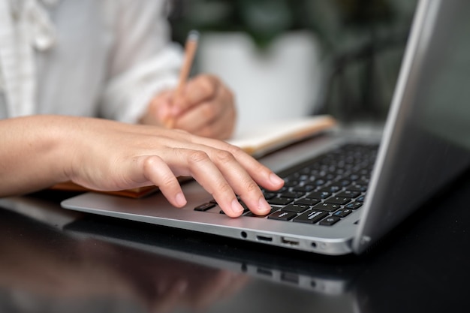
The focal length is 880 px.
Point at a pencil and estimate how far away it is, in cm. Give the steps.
Location: (185, 68)
Endpoints: (168, 127), (195, 31)
Apparent size = sqrt((195 - 168)^2 + (127 - 31)^2) = 100 px
Actual size ≈ 12.4 cm
Depth = focal length * actual size / apparent size = 880 * 12.4 / 100 = 109.1 cm
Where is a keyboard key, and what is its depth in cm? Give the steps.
Location: (311, 217)
Endpoints: (292, 220), (327, 213)
Apparent size = sqrt((327 - 292)^2 + (220 - 213)^2) = 36 px
Actual size ≈ 2.9 cm
Depth = focal length * actual size / apparent size = 880 * 2.9 / 36 = 70.9 cm
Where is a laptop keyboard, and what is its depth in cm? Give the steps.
Location: (320, 187)
Endpoints: (194, 209), (375, 160)
Apparent size = sqrt((375 - 194)^2 + (209 - 160)^2) = 188 px
Actual size ≈ 17.5 cm
Depth = focal length * actual size / apparent size = 880 * 17.5 / 188 = 81.9 cm
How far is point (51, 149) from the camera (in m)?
0.809
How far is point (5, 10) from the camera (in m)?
1.055
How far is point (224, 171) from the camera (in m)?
0.766
